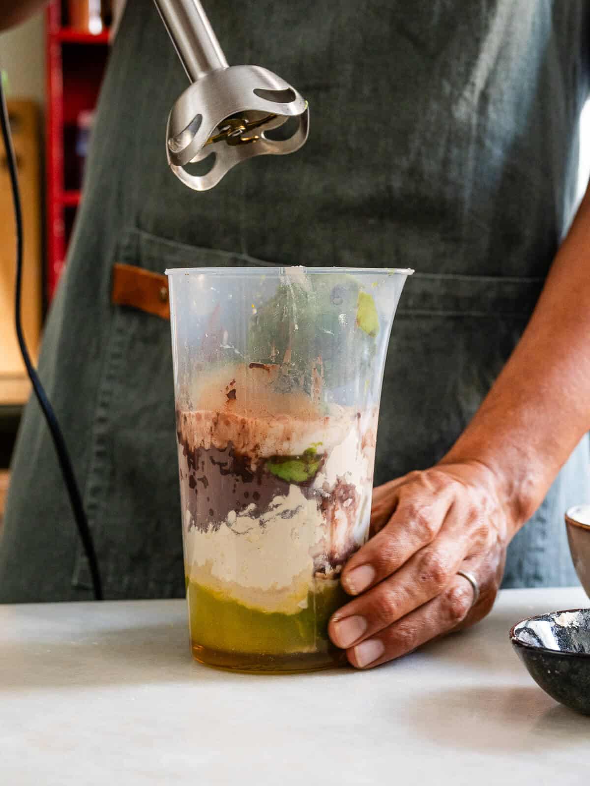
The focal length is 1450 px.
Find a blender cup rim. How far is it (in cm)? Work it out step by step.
Pixel: (287, 267)
Edge pixels: (164, 272), (412, 270)
Span in the image = √((412 - 164)² + (272 - 270)²) = 248 px
Actual span ≈ 11.3 cm
Distance = focal length × actual span / span in the image = 1450 × 11.3 / 248 = 66.1 cm
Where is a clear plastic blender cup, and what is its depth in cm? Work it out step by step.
Pixel: (274, 450)
Edge pixels: (258, 670), (289, 267)
Span in the image = √((289 - 258)² + (670 - 267)²) = 404 px
Actual span ≈ 18.7 cm
Distance = focal length × actual span / span in the image = 1450 × 18.7 / 404 = 67.1 cm
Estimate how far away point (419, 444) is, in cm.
93.7
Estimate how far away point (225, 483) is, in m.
0.671
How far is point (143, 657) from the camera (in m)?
0.705
